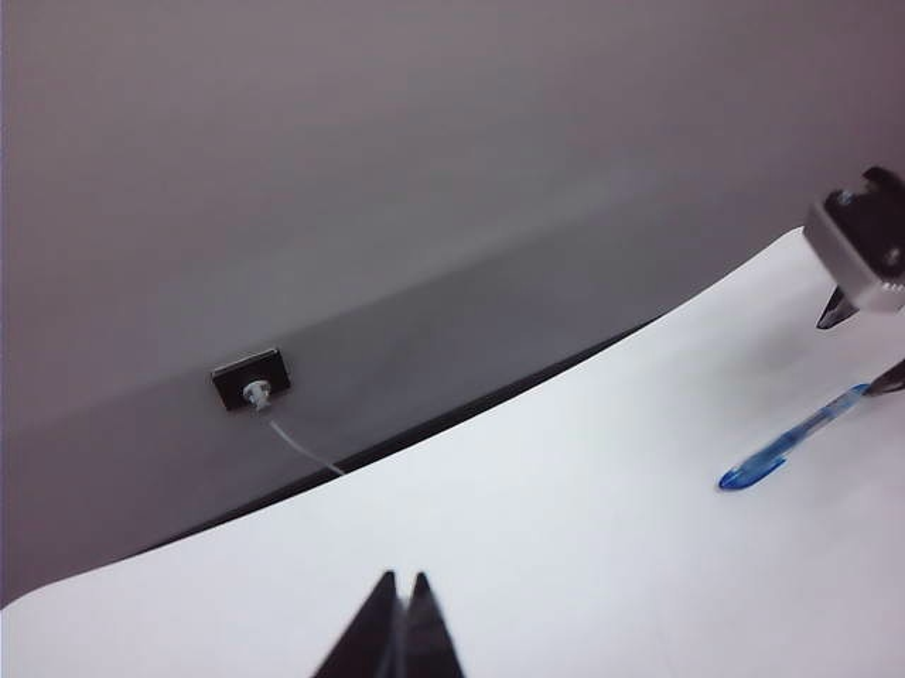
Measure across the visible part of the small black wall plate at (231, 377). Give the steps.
True size ≈ 8.6 cm
Opposite edges: (218, 392), (284, 367)
Size in pixels = √((284 − 218)² + (392 − 367)²) = 71 px
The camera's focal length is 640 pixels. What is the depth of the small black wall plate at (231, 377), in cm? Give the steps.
Distance from the camera = focal length × true size ÷ size in pixels = 640 × 8.6 ÷ 71 = 77.5 cm
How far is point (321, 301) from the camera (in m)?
0.789
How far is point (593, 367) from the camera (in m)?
0.477
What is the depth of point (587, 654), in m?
0.358
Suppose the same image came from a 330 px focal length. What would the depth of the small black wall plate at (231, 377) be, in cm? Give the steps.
Distance from the camera = focal length × true size ÷ size in pixels = 330 × 8.6 ÷ 71 = 40.0 cm
